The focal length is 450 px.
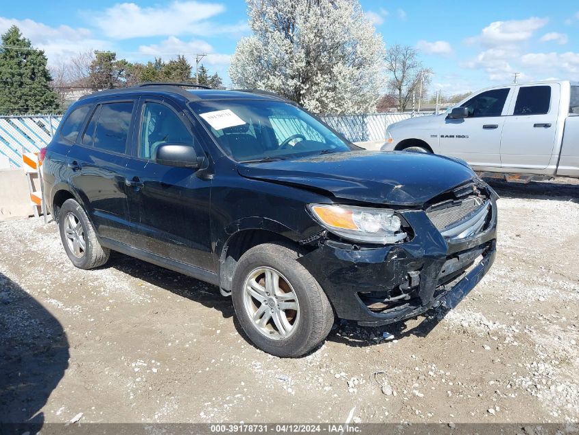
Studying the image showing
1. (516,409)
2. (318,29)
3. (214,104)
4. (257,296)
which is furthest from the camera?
(318,29)

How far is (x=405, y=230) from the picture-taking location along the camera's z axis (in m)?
2.77

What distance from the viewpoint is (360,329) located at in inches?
143

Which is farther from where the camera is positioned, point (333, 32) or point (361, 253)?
point (333, 32)

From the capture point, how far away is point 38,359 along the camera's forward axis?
3321mm

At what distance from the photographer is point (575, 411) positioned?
2.62m

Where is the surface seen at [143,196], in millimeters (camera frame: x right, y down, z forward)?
(-1249, -181, 3862)

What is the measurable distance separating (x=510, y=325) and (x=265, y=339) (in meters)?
1.97

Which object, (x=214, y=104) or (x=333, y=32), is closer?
(x=214, y=104)

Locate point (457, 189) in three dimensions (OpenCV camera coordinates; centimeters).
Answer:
(116, -19, 313)

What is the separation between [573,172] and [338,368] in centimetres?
629

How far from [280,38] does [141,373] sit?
16519mm

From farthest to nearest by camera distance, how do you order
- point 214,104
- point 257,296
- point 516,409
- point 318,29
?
point 318,29
point 214,104
point 257,296
point 516,409

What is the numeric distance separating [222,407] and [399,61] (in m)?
58.3

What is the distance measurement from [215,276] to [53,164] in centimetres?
277

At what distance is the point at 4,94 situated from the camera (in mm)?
32579

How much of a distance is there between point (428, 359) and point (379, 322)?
0.65 m

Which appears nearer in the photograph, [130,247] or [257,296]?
[257,296]

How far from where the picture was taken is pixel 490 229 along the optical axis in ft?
11.1

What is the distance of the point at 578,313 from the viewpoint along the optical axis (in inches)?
149

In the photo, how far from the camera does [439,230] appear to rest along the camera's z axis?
2917 millimetres

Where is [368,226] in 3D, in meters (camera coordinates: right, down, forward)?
(0.48, 0.05, 2.73)

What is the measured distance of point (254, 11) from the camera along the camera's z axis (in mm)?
17983
